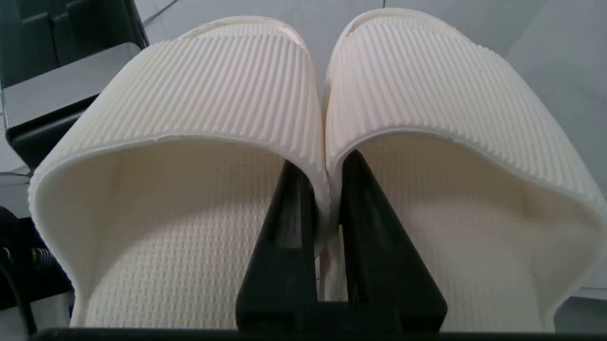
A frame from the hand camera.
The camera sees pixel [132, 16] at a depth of 14.0 inches.
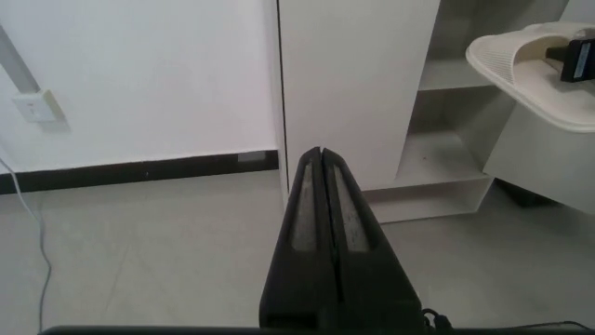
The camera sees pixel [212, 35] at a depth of 26.8 inches.
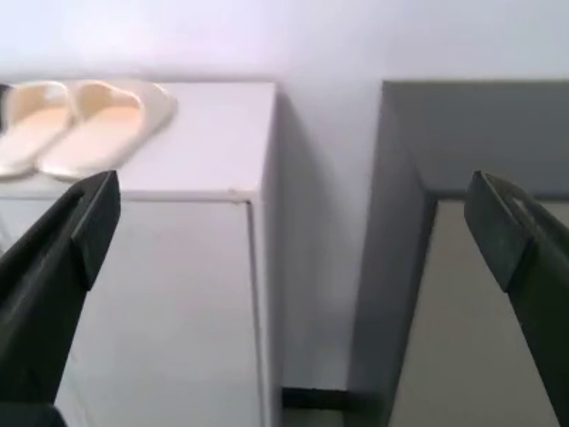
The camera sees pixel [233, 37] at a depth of 25.4 inches.
